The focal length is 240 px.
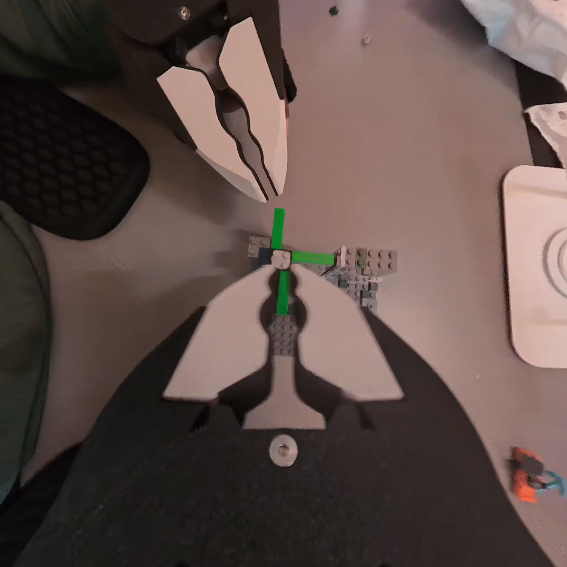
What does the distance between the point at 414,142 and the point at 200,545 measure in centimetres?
35.6

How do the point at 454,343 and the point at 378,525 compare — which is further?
the point at 454,343

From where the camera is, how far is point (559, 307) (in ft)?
0.850

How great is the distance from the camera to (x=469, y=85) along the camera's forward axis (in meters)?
0.289

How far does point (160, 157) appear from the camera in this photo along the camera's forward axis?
0.843 ft

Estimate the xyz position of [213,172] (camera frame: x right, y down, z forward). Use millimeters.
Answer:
(-77, -120, 259)

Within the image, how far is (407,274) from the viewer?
0.846ft

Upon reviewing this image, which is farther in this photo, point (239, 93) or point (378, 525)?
point (239, 93)

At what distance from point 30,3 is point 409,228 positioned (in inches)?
14.80

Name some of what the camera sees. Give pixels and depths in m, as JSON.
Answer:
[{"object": "green bar", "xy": [283, 291], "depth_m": 0.173}]

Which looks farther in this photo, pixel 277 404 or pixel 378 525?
pixel 277 404

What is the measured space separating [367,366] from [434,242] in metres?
0.249

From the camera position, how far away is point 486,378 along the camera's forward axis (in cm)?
24.9

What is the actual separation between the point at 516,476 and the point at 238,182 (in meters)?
0.376

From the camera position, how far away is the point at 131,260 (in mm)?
243

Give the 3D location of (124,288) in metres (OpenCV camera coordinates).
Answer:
(-0.160, 0.005, 0.239)

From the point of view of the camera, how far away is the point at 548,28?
246 mm

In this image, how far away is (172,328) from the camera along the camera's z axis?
237 millimetres
